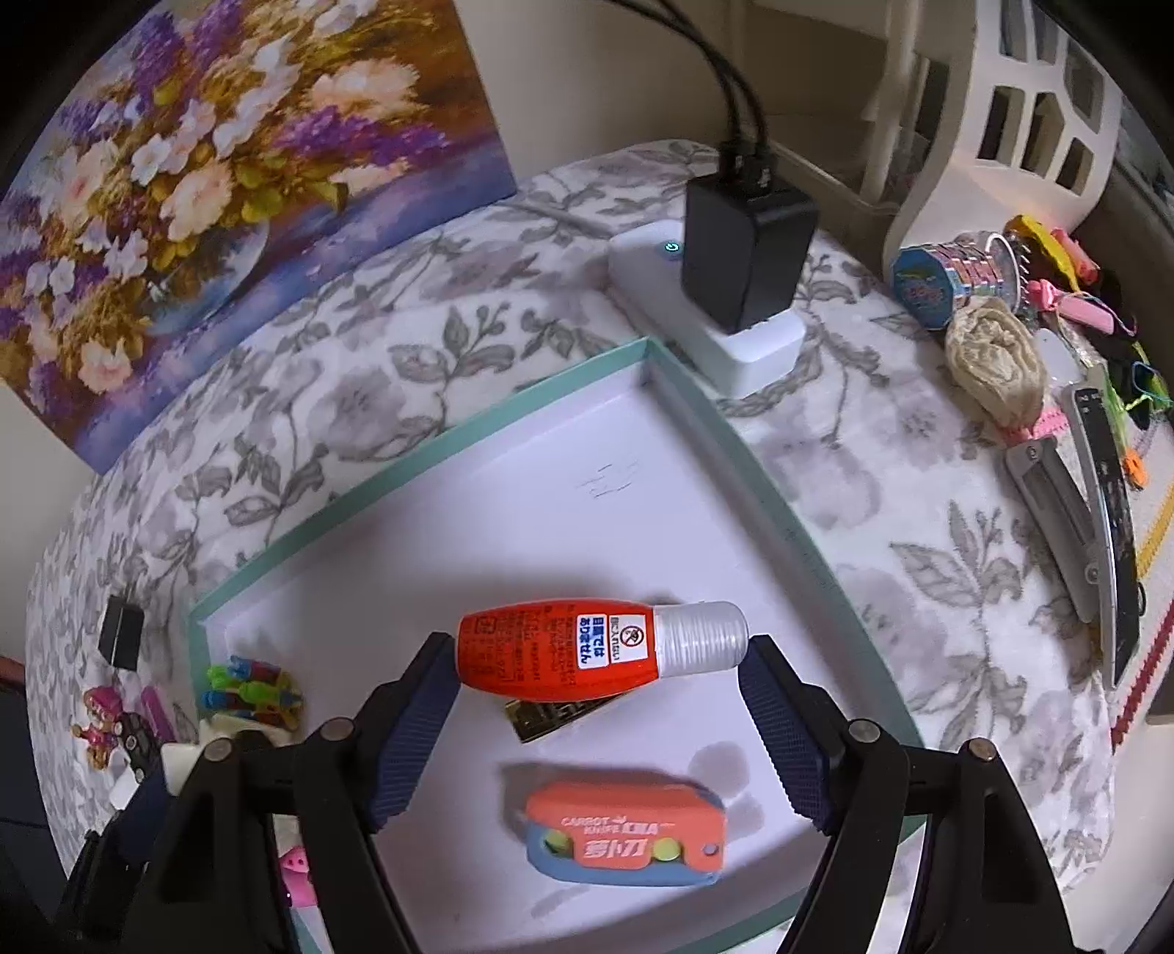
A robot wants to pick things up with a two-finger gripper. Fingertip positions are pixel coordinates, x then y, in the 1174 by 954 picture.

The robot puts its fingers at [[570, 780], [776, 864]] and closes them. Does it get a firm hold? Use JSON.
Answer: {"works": false, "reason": "finger_hits_object"}

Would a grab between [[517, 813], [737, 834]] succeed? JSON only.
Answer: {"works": true}

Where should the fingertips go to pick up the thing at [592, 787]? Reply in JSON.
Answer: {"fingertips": [[624, 898], [629, 752]]}

